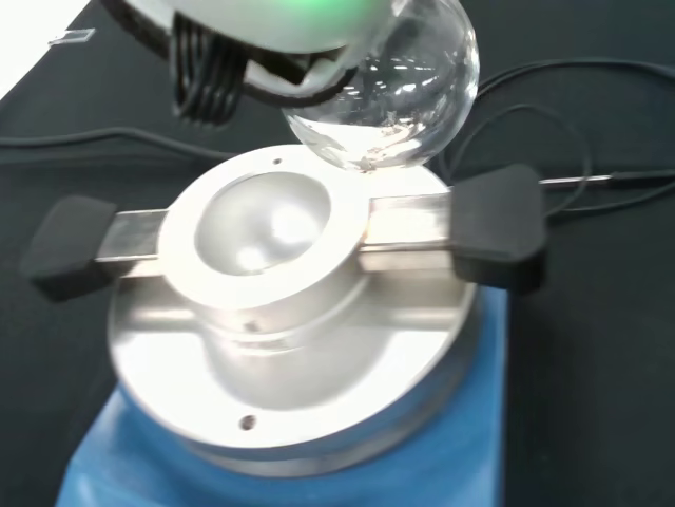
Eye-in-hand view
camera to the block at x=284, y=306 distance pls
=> 20.9 cm
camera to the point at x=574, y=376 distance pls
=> 29.5 cm
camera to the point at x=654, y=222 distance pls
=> 34.1 cm
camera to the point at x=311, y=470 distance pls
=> 21.8 cm
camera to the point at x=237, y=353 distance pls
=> 22.5 cm
